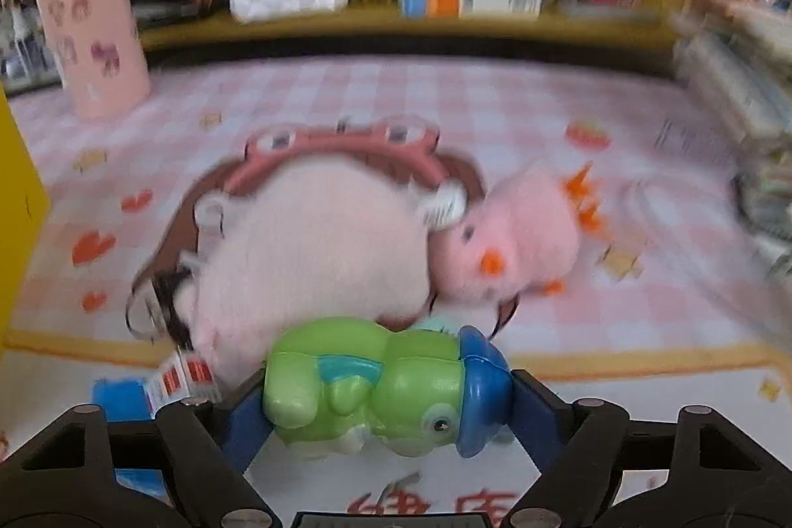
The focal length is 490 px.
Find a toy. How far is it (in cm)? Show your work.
Location: (343, 380)
Endpoints: (264, 387), (511, 387)
Size in pixels = 511 − 264 = 247 px
Actual size ≈ 6.2 cm
Depth = focal length × actual size / size in pixels = 490 × 6.2 / 247 = 12.3 cm
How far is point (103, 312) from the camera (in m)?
0.239
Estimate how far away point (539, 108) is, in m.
0.384
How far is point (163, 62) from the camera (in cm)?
49.9
